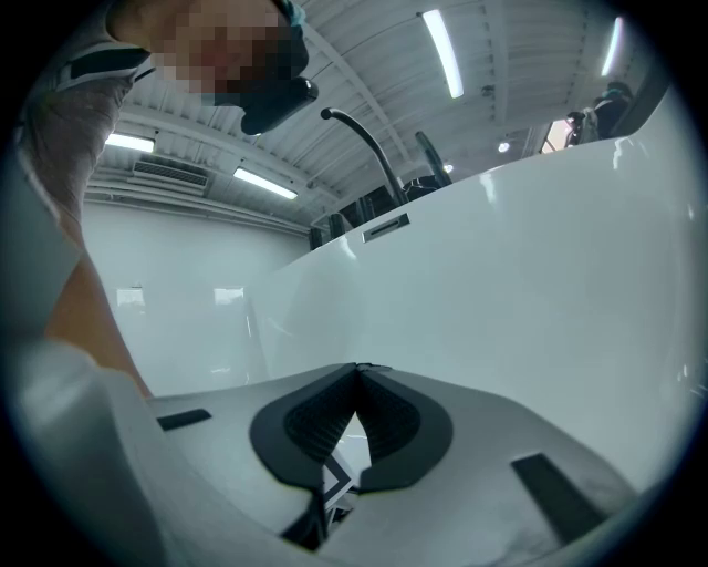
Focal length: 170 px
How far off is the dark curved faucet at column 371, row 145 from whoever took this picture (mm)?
Looks like 389 mm.
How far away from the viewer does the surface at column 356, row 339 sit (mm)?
I'd estimate 359 mm.
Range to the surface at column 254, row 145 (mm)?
About 1879 mm.
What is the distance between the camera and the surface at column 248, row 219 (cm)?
I'd say 311.0 cm.
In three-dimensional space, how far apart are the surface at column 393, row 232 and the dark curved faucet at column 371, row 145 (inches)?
About 10.9 in, straight-line.
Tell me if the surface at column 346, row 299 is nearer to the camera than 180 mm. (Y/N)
N
